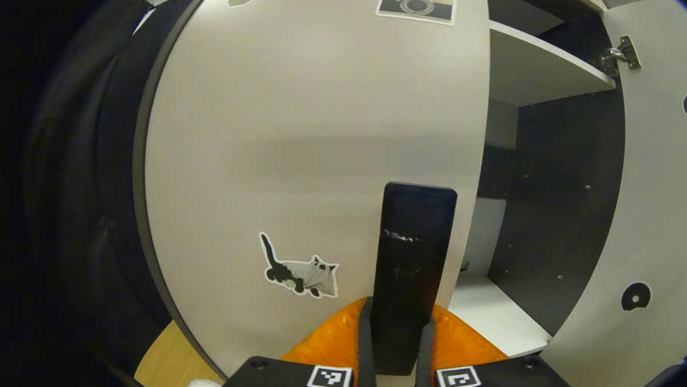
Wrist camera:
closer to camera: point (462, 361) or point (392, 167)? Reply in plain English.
Point (462, 361), I think.

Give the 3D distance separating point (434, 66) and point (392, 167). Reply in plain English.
They're about 8.0 centimeters apart.

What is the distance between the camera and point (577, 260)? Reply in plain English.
22.2 centimeters.

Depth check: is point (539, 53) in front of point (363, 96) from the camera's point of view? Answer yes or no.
no

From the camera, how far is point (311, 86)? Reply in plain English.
About 13.7 centimeters from the camera.

